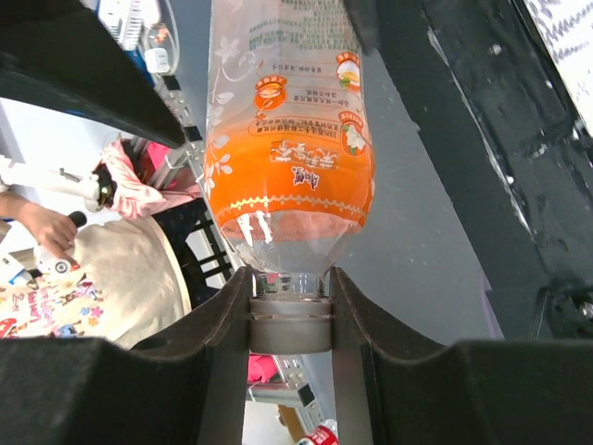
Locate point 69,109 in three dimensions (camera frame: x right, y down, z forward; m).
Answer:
(-0.081, -0.042, 0.128)

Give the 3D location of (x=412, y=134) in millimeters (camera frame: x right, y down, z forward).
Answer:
(121, -96, 380)

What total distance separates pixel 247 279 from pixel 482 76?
305 millimetres

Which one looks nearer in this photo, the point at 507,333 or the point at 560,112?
the point at 560,112

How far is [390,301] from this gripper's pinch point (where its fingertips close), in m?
0.345

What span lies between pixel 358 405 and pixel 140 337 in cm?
95.5

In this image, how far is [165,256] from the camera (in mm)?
986

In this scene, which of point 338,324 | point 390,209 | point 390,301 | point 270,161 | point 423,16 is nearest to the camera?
point 338,324

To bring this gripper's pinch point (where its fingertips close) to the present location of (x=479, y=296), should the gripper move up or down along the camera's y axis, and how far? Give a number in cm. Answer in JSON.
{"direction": "down", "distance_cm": 5.3}

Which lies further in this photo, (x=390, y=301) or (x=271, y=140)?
(x=390, y=301)

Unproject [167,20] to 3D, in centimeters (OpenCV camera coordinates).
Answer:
(-23.4, -37.1, 65.0)

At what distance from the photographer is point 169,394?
31mm

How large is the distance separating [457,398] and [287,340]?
66 millimetres

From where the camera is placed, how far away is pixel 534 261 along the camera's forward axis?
33.0 centimetres

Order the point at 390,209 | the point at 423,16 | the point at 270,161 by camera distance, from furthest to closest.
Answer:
the point at 390,209
the point at 423,16
the point at 270,161

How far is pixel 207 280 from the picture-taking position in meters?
1.152

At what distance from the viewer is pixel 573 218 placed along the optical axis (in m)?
0.300

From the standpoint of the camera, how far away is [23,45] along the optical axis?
111 mm

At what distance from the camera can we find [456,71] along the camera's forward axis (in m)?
0.332

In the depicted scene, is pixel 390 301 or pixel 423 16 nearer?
pixel 423 16

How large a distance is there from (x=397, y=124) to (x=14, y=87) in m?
0.345

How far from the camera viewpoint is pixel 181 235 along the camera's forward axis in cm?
107.4

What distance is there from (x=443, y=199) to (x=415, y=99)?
10.6 centimetres

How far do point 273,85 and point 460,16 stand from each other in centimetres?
28.1

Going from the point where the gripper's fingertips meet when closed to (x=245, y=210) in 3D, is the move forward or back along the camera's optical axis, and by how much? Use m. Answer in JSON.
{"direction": "back", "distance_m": 0.028}

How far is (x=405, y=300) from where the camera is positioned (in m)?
0.446

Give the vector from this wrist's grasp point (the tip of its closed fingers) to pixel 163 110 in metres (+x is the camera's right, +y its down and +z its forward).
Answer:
(-0.058, -0.070, 0.011)
